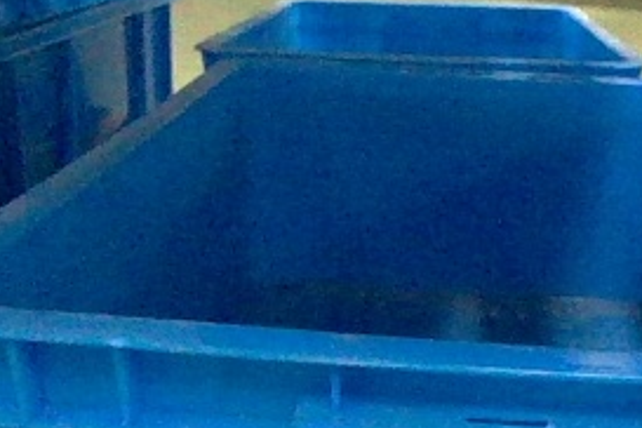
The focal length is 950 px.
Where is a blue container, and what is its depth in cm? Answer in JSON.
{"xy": [455, 36], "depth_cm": 102.2}
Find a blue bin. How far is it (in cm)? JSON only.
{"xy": [215, 372], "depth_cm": 22.6}
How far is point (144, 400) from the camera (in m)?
0.23
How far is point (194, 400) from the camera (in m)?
0.23
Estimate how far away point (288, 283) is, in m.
0.66
